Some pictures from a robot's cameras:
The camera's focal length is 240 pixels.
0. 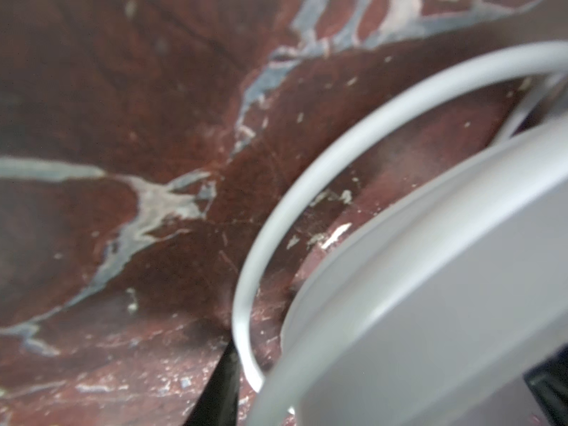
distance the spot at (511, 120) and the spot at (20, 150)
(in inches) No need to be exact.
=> 5 in.
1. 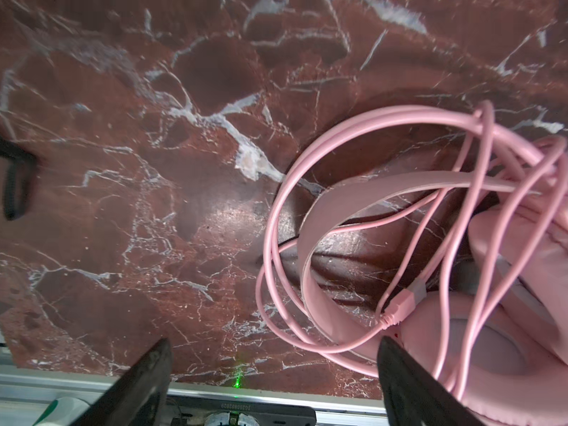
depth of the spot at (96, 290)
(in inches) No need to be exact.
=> 8 in.
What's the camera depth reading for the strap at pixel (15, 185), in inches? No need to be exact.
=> 6 in.
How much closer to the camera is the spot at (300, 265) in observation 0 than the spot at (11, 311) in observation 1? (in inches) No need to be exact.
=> 5 in.
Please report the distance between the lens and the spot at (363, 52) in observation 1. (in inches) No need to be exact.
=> 6 in.
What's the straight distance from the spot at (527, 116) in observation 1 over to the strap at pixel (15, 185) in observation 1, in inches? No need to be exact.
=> 14 in.
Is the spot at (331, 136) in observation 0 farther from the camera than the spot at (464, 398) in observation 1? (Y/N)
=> N.
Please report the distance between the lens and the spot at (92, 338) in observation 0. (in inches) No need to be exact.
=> 3 in.
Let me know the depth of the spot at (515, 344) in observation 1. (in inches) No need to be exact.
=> 7 in.
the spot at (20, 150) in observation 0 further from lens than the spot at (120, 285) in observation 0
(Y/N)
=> N.
